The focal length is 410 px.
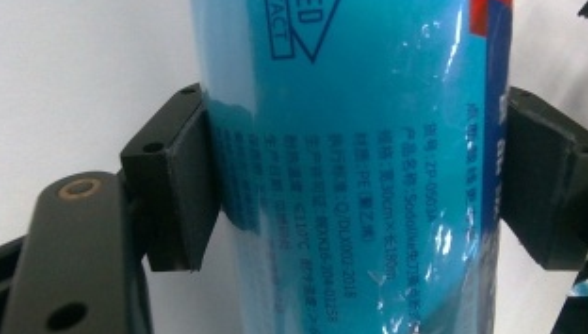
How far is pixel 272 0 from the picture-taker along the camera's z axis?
2.48 inches

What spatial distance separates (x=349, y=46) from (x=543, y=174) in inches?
2.05

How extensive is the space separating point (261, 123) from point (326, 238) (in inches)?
0.92

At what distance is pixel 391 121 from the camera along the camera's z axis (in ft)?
0.21

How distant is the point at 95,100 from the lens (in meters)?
0.14

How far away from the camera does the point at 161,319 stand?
14.4cm

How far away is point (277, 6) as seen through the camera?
6.3cm

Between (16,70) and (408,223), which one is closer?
(408,223)

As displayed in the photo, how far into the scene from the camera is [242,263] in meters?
0.09

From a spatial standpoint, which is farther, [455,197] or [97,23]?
[97,23]

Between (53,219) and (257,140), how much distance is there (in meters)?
0.04

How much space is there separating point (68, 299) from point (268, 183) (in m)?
0.03

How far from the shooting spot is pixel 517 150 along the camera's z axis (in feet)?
0.29

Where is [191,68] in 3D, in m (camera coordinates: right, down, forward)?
(-0.037, -0.036, 0.151)

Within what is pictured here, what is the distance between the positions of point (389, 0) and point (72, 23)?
11.5cm

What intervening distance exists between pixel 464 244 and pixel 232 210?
0.05 metres

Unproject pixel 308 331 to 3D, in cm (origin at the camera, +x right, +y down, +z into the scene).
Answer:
(0.3, 3.2, 8.1)

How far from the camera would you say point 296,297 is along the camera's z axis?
8.0 centimetres

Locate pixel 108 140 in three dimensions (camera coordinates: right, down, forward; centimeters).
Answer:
(-6.0, -0.9, 13.8)

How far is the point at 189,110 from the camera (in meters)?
0.09
